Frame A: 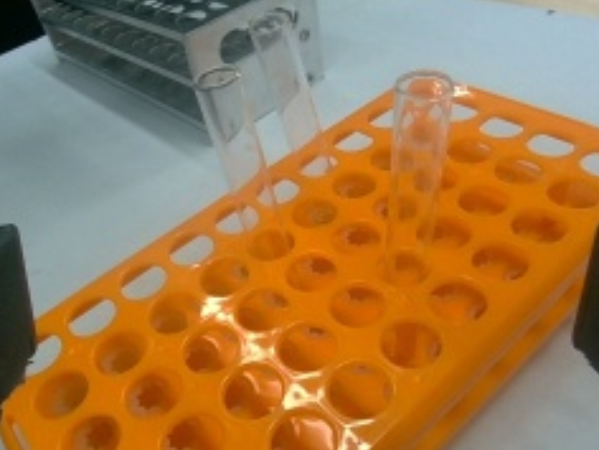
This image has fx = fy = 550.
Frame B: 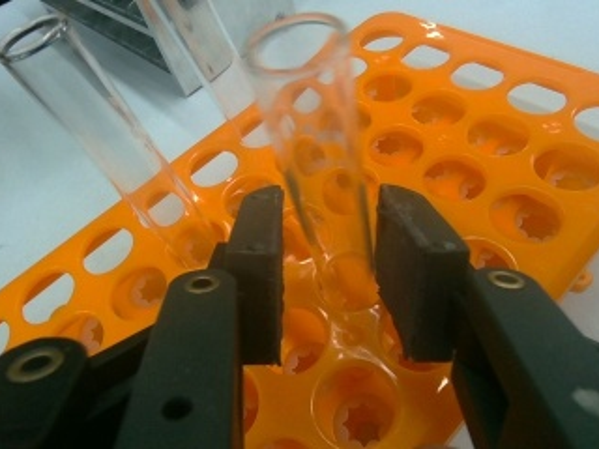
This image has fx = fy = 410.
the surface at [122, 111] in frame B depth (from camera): 0.090 meters
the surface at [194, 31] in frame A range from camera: 0.309 meters
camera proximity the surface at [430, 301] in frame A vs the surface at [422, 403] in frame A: The surface at [422, 403] in frame A
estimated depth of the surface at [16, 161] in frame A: 0.376 meters
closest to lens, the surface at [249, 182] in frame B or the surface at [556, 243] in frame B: The surface at [556, 243] in frame B
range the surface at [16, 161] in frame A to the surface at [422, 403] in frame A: 0.335 meters
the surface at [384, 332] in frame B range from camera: 0.101 meters
